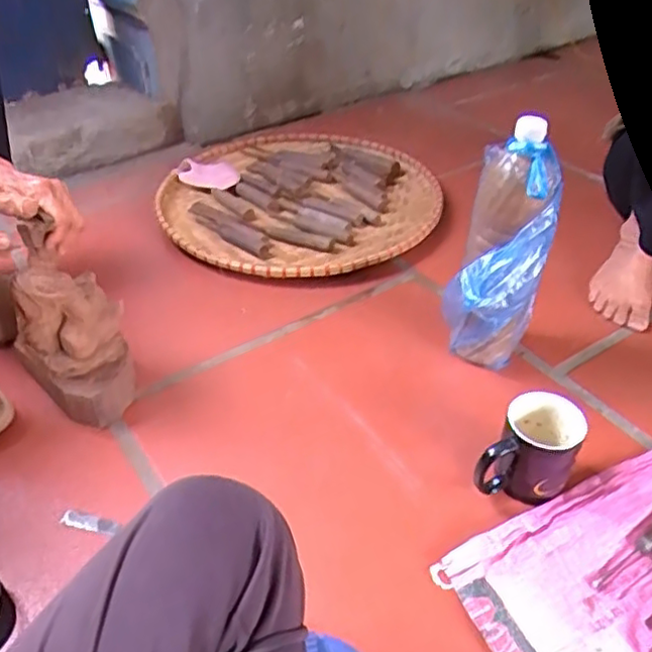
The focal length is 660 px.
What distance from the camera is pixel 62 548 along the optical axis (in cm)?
68.9

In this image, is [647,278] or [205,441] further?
[647,278]

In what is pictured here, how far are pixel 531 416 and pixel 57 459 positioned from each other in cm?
55.4

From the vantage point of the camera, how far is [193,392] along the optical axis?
86.1cm

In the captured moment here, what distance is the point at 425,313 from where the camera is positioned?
1018 mm

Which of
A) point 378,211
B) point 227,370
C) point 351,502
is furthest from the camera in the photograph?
point 378,211

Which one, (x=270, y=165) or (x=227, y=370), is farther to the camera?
(x=270, y=165)

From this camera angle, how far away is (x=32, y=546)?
69.0 centimetres

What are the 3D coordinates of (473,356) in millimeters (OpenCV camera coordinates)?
(202, 42, 907)

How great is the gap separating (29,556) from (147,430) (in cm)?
19.8

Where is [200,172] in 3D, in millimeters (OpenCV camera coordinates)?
(-258, -316, 1364)

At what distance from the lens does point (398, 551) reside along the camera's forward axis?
27.19 inches

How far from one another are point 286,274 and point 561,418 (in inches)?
18.73

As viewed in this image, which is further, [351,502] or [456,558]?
[351,502]

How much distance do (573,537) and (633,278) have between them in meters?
0.489

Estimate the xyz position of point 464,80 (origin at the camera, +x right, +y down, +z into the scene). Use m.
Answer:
(0.382, -0.676, 1.825)

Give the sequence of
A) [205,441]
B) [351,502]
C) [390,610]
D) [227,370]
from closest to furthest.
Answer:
[390,610] → [351,502] → [205,441] → [227,370]

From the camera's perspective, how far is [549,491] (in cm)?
72.9

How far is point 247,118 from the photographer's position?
1.499 metres

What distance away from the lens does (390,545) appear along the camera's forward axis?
0.697 m

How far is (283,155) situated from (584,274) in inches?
27.82

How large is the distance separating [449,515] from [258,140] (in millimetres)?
981

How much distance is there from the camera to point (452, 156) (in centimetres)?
156.9
